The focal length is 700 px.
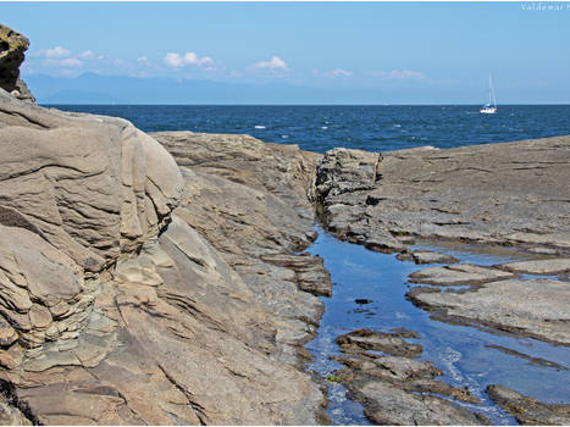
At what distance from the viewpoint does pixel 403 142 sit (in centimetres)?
6286

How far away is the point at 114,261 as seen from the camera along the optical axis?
10.1 metres

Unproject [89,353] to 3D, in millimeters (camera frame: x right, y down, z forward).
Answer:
(-2460, 1761, 8748)

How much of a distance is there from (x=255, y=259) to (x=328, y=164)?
13.9 m

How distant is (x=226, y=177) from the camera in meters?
24.5

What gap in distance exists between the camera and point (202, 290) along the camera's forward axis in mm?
11767

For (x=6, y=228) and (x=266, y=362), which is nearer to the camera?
(x=6, y=228)

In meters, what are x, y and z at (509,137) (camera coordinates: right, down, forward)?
(22.41, -7.62, 70.98)

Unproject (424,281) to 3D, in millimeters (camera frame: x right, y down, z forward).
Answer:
(3269, 1594, 16638)

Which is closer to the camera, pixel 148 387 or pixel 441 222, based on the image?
pixel 148 387

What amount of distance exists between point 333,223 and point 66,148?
15.3 metres

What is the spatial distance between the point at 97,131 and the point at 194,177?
34.9 feet

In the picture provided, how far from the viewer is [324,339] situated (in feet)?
42.3

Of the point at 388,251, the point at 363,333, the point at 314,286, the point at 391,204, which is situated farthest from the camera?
the point at 391,204

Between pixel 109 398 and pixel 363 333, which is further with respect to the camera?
pixel 363 333

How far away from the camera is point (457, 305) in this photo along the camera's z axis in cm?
1459

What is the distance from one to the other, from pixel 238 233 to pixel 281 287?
3938mm

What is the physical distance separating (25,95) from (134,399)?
7.13 metres

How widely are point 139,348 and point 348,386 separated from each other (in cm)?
331

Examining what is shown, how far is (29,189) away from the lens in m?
9.10

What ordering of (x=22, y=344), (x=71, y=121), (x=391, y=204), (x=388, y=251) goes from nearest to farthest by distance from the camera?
(x=22, y=344), (x=71, y=121), (x=388, y=251), (x=391, y=204)

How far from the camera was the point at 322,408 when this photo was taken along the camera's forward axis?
9.89 m

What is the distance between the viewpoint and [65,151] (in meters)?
9.26
